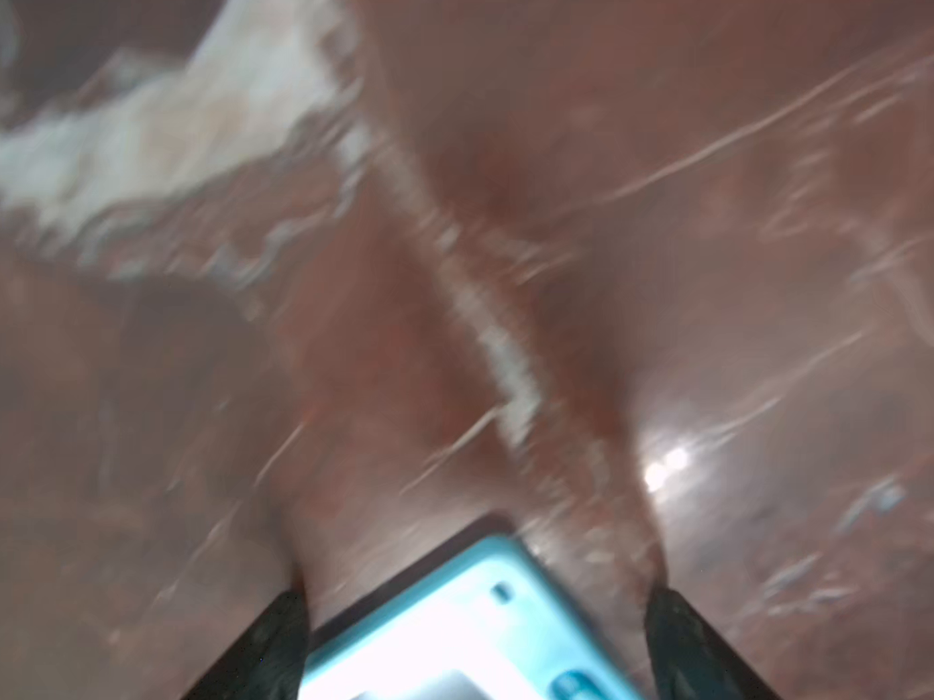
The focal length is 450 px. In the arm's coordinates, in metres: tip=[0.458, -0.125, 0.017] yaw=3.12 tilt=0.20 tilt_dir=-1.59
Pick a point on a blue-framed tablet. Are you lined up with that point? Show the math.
Blue-framed tablet: pixel (474, 674)
Spot straight below the gripper: (477, 614)
Error right in the picture ≈ -0.001 m
Error up in the picture ≈ -0.014 m
Picture right, in the arm's axes = (cos(yaw), sin(yaw)) = (cos(3.12), sin(3.12)) = (-1.000, 0.022)
Picture up, in the arm's axes = (-sin(yaw), cos(yaw)) = (-0.022, -1.000)
Move = error right × picture right + error up × picture up = -0.001 × (-1.000, 0.022) + (-0.014) × (-0.022, -1.000) = (0.001, 0.014) m
New position = tip + move = (0.458, -0.125) + (0.001, 0.014) = (0.459, -0.111) m
Distance to move = √(0.001² + 0.014²) = 0.014 m
Lined up (within 0.02 m)? 0.014 < 0.02, so yes
